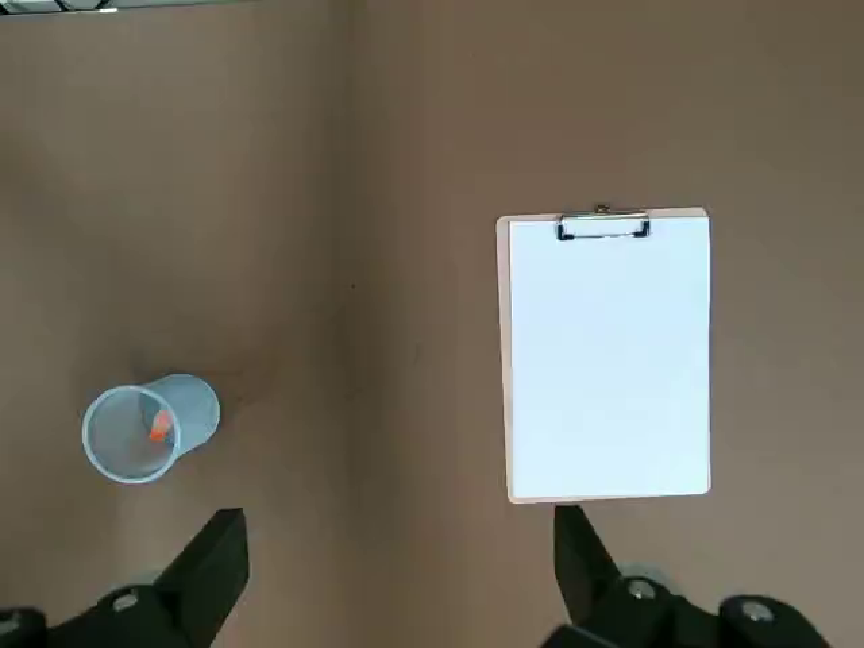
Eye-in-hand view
### Give me the width of the clipboard at pixel <604, 286>, please. Give it in centimeters. A rough figure will do. Spell it out.
Twenty-two centimetres.

### Tell me the actual length of the clipboard at pixel <604, 286>. Give it in centimeters. A rough figure will do. Spell it out.
Thirty-two centimetres.

### What's the depth to the clipboard at pixel <604, 286> in centimeters? A rough figure will do. Spell it out.
Fifty-six centimetres.

